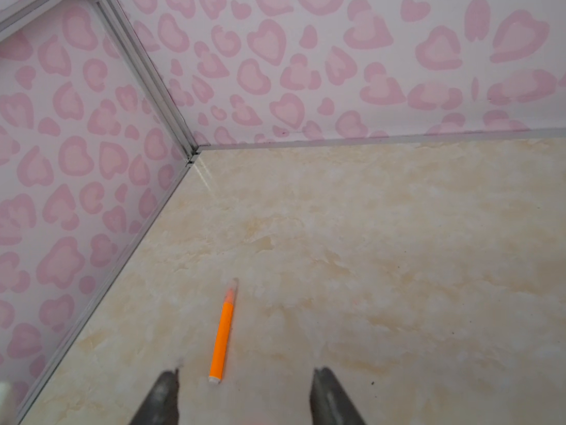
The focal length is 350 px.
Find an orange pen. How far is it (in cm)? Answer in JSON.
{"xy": [232, 285], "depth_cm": 51.6}
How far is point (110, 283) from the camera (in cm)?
65.7
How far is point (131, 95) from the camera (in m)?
0.754
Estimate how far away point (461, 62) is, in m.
0.495
